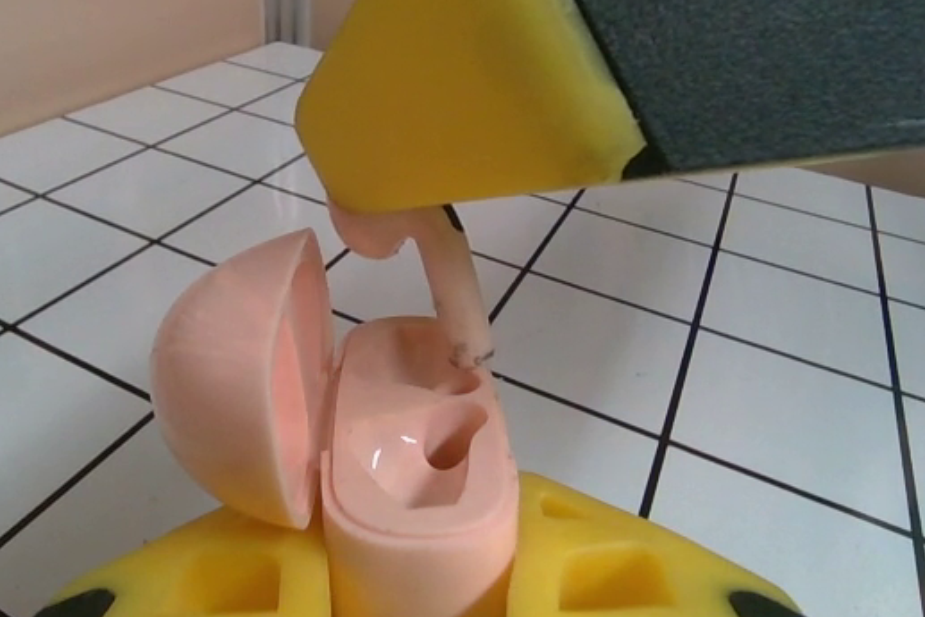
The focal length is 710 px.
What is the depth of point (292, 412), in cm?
7.1
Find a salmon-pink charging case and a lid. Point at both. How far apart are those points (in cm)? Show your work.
Salmon-pink charging case: at (387, 428), depth ≈ 8.1 cm
Lid: at (244, 344), depth ≈ 6.7 cm
Offset in the image plane ≈ 1.7 cm
Depth offset = 8.1 - 6.7 = 1.4 cm
Total distance = √(offset in the image plane² + depth offset²) = √(1.7² + 1.4²) = 2.2 cm
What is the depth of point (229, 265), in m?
0.08
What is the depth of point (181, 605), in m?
0.07
